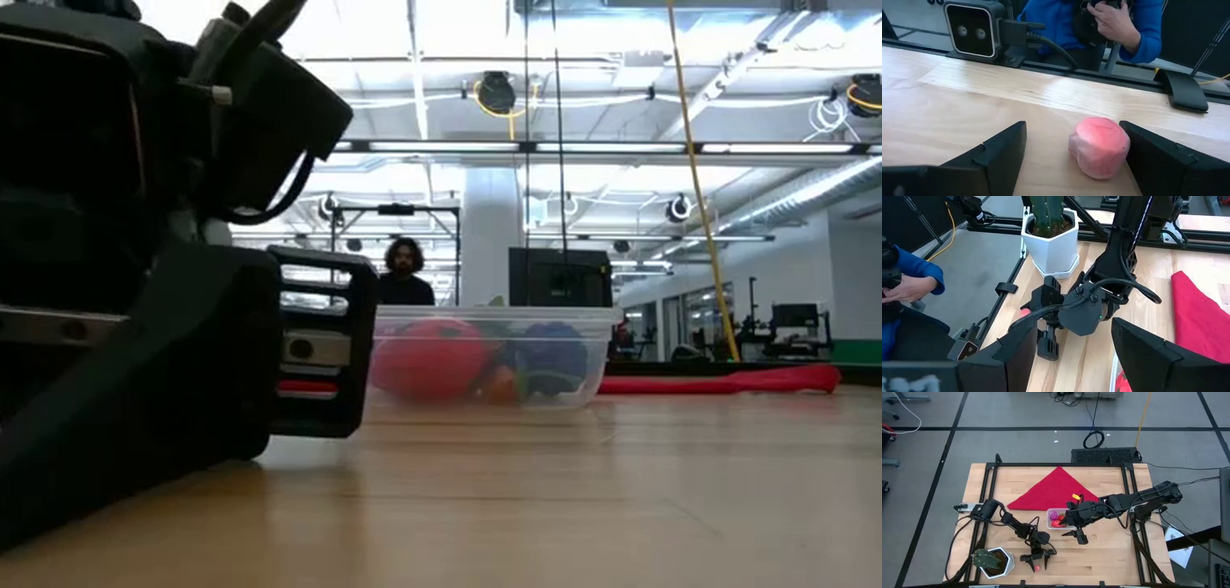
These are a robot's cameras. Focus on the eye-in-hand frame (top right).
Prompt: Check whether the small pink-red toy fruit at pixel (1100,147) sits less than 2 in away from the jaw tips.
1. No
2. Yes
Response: 2

